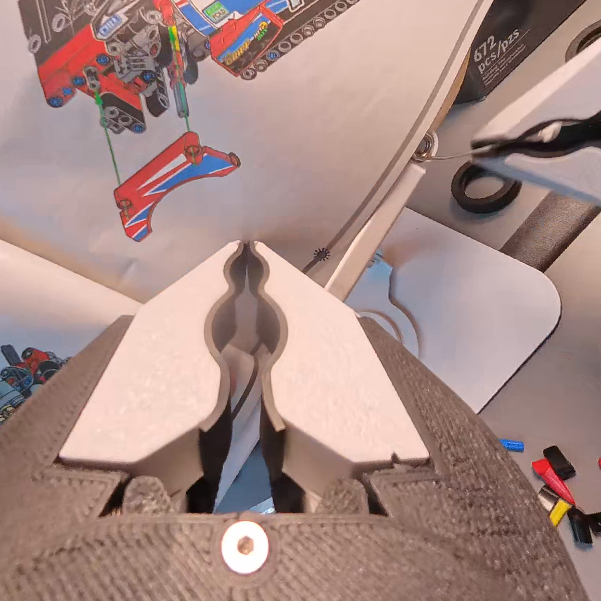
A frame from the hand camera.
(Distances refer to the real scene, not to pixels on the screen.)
(1) Calculate the distance from pixel 154,556 to pixel 429,444. Don't use digits.
Solution: forty-seven millimetres
(2) Which one is farther, camera-wise: pixel 429,444 or pixel 492,252?
Solution: pixel 492,252
(3) How far is pixel 19,401 from pixel 2,470? Don't use digits.
Solution: eighty-six millimetres
(4) how far away is pixel 2,470 from the camera in this shot
Don't use digits.
Solution: fifty-eight millimetres
(5) If you measured straight from pixel 133,239 to pixel 13,349 with a ruler, what would you get? Don't use digits.
Solution: fifty-three millimetres
(6) What distance separates pixel 133,239 from the camera? Don't use digits.
Solution: one hundred twenty-eight millimetres
